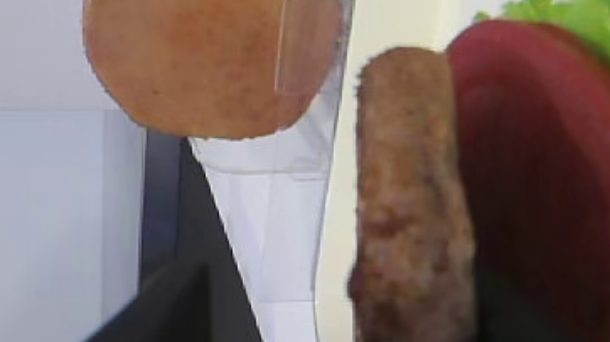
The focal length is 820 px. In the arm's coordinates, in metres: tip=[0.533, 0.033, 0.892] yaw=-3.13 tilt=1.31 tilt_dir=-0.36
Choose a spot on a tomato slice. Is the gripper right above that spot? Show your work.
Tomato slice: pixel (567, 197)
Where the gripper would land: (590, 292)
Offset right in the picture ≈ -0.006 m
Offset up in the picture ≈ 0.015 m
Picture right, in the arm's axes = (cos(yaw), sin(yaw)) = (cos(-3.13), sin(-3.13)) = (-1.000, -0.012)
Picture up, in the arm's axes = (-sin(yaw), cos(yaw)) = (0.012, -1.000)
Move = offset right · picture right + offset up · picture up = -0.006 · (-1.000, -0.012) + 0.015 · (0.012, -1.000) = (0.006, -0.015) m
New position = tip + move = (0.533, 0.033) + (0.006, -0.015) = (0.539, 0.018) m
Distance to move = √(0.006² + (-0.015)²) = 0.016 m
Lined up (within 0.02 m)? 0.016 < 0.02, so yes
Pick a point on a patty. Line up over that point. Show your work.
Patty: pixel (415, 317)
Where the gripper would land: (590, 292)
Offset right in the picture ≈ 0.024 m, after correcting for the viewing angle (in raw pixels, the point is left of the landing spot)
Offset up in the picture ≈ 0.004 m
Picture right, in the arm's axes = (cos(yaw), sin(yaw)) = (cos(-3.13), sin(-3.13)) = (-1.000, -0.012)
Picture up, in the arm's axes = (-sin(yaw), cos(yaw)) = (0.012, -1.000)
Move = offset right · picture right + offset up · picture up = 0.024 · (-1.000, -0.012) + 0.004 · (0.012, -1.000) = (-0.024, -0.004) m
New position = tip + move = (0.533, 0.033) + (-0.024, -0.004) = (0.509, 0.029) m
Distance to move = √((-0.024)² + (-0.004)²) = 0.024 m
Already lined up (within 0.02 m)? 0.024 ≥ 0.02, so no
